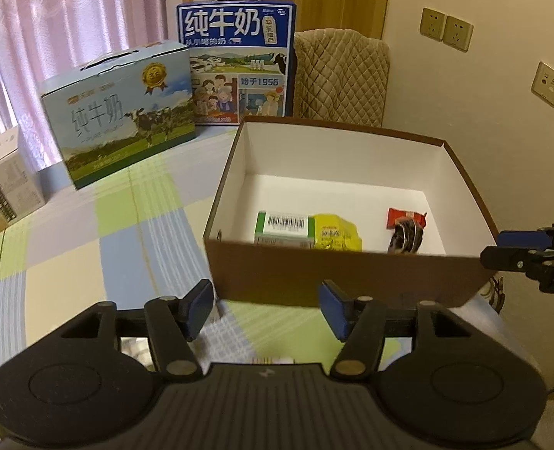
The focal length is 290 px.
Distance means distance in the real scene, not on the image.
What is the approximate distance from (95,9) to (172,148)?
1.01 meters

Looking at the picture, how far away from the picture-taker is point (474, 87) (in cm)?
60.1

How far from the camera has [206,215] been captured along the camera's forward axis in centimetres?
43.2

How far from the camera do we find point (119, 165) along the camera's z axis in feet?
1.59

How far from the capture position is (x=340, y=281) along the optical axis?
288 millimetres

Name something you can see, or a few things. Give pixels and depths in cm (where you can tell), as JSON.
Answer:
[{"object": "yellow pouch", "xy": [336, 234], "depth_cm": 39.2}, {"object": "red wrapper", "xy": [406, 217], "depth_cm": 39.1}, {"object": "green carton", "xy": [283, 227], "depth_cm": 27.0}, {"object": "dark wrapped snack", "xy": [406, 236], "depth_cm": 36.1}, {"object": "brown cardboard box", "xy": [336, 274]}]

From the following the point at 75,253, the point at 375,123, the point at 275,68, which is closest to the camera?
the point at 75,253

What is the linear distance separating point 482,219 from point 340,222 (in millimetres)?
205

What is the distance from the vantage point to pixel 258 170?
0.49 meters

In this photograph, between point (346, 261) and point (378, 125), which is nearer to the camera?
point (346, 261)

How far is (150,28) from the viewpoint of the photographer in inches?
39.32

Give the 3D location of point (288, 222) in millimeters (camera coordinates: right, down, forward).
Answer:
(11, -2, 274)

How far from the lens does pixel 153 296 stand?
13.17 inches

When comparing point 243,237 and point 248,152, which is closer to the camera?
point 243,237

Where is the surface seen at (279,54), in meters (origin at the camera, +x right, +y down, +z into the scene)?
(0.007, -0.330, 0.489)

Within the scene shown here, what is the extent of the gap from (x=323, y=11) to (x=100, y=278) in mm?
788

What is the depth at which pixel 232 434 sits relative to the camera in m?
0.04

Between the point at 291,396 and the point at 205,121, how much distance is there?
62.8 centimetres
